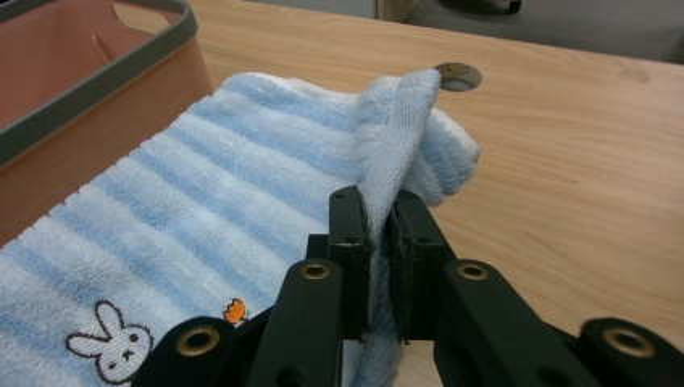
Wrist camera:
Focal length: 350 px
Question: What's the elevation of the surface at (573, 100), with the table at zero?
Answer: Approx. 0.0 cm

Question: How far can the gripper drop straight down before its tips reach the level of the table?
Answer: Approx. 10.4 cm

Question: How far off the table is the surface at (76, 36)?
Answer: Approx. 4.6 cm

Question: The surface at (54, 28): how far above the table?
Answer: Approx. 5.9 cm

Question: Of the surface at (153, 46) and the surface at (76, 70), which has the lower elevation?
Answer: The surface at (76, 70)

